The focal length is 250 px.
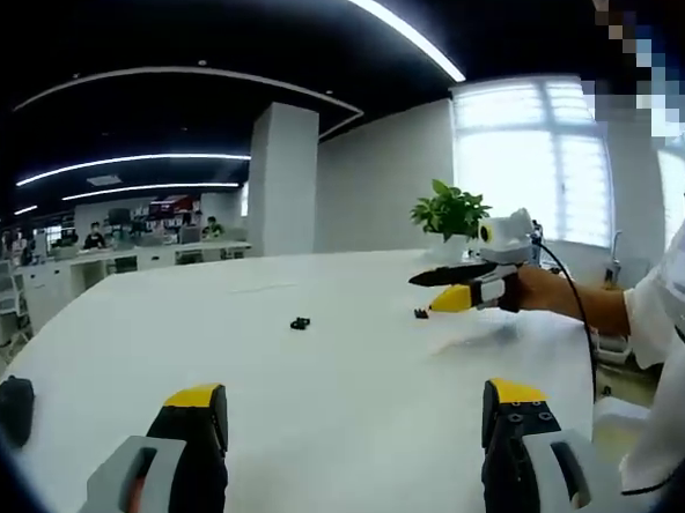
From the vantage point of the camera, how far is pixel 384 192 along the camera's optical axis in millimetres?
3055

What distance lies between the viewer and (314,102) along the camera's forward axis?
2.84 m

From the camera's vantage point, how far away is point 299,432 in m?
0.13

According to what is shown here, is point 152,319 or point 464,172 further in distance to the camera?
point 464,172

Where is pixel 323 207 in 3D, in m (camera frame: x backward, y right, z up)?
(-4.027, -0.317, 0.817)

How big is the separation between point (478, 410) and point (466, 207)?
0.98m

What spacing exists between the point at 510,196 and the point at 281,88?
2.88 metres

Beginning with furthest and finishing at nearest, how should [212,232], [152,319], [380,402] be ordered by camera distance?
[212,232], [152,319], [380,402]

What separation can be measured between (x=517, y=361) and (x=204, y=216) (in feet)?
18.89

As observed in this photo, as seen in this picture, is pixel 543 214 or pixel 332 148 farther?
pixel 332 148

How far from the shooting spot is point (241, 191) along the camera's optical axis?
5.18 meters

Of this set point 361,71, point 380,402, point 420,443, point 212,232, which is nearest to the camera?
point 420,443

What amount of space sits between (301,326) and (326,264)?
0.54 m

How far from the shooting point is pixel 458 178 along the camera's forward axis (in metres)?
2.35

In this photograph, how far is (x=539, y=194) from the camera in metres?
1.71

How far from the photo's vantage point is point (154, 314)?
0.31m

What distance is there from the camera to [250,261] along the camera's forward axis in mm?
902

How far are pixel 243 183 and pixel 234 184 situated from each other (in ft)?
0.81

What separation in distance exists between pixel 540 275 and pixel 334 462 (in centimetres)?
33.4

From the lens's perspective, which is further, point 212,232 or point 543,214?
point 212,232

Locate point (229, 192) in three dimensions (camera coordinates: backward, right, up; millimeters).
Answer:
(-5145, -2602, 1518)

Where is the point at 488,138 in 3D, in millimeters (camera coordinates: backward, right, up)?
(-2022, 1508, 1273)

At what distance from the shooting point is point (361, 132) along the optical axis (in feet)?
10.86
